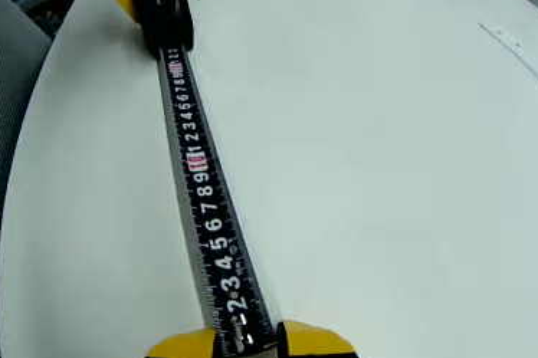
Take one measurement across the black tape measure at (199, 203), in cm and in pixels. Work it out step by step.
Real size ≈ 2.6 cm
Edges: (182, 209), (230, 194)
Apparent size = √((230 - 182)² + (209 - 194)²) = 50 px
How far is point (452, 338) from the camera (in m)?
0.114
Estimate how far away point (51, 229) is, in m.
0.158
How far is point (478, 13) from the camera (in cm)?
33.9
